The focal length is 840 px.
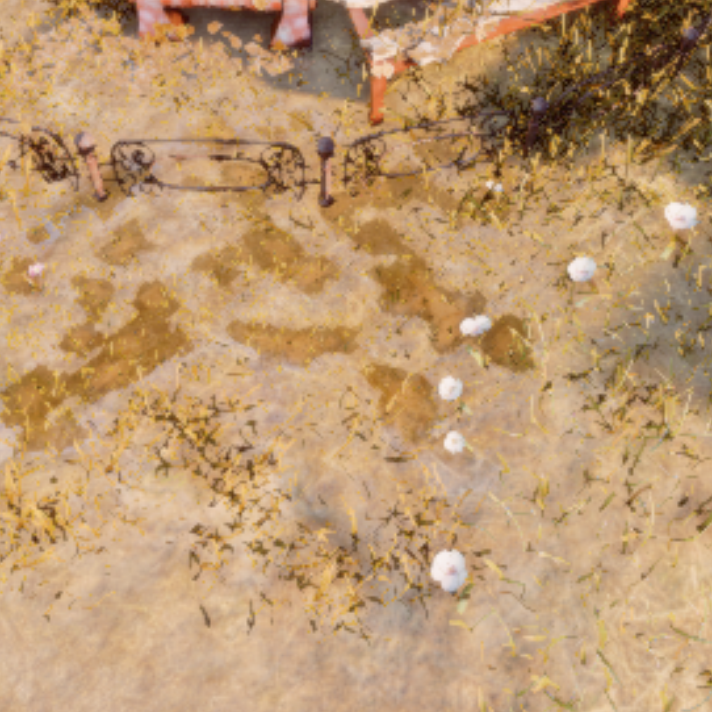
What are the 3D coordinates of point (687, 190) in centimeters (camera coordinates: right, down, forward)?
(294, -149, 721)

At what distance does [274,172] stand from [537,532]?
3.91m

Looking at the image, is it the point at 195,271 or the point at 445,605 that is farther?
the point at 195,271

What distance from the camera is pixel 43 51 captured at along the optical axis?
8284 millimetres

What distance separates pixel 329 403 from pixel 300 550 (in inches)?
42.7

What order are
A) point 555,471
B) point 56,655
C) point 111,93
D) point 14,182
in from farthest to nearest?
1. point 111,93
2. point 14,182
3. point 555,471
4. point 56,655

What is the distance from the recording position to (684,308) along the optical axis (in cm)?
687

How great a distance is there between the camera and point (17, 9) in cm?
866

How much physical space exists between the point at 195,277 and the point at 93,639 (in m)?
2.77

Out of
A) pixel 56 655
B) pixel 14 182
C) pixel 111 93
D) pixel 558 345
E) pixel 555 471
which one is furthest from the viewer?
pixel 111 93

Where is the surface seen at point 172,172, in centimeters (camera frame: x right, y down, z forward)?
(-169, -172, 762)

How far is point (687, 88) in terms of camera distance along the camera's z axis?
8226 mm

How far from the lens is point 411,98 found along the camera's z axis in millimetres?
8198

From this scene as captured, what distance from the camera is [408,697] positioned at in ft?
18.9

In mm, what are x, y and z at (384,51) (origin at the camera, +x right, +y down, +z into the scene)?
(269, -2854, 7465)

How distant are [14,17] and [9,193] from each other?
101 inches

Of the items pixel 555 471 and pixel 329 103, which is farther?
pixel 329 103

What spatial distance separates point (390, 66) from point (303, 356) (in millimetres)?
2848

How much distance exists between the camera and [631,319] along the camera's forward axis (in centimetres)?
685

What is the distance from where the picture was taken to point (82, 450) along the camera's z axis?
6.31 meters

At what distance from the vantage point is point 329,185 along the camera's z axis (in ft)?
24.0

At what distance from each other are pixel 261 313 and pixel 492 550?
8.20 feet

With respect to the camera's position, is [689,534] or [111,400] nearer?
[689,534]
